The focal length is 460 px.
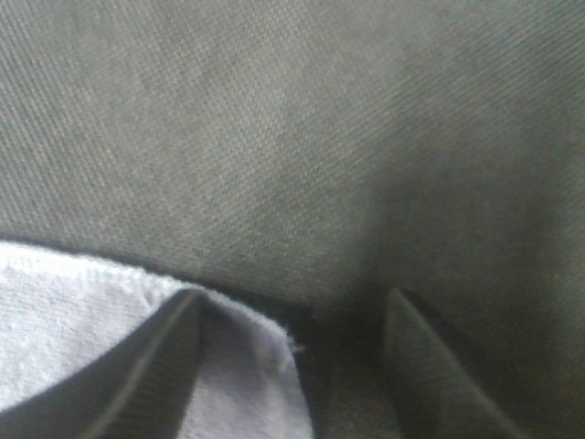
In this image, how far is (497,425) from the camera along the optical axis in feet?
0.21

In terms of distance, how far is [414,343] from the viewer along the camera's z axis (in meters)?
0.10

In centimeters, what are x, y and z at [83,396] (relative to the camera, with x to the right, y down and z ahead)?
(-3.2, 2.9, 7.0)

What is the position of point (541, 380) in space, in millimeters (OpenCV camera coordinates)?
(66, 47, 123)

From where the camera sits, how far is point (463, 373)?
78 mm

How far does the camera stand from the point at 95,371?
0.08 meters

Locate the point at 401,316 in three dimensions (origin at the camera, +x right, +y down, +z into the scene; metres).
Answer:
(0.025, 0.026, 0.105)

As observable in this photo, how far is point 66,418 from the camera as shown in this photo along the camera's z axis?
0.06m

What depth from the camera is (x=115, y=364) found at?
80mm

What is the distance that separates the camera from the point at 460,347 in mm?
88

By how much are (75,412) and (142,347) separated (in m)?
0.02

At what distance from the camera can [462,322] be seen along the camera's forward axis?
0.407 feet

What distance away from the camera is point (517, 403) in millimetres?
70

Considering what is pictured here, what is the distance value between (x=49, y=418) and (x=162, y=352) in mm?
25

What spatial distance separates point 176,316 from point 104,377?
2.4cm
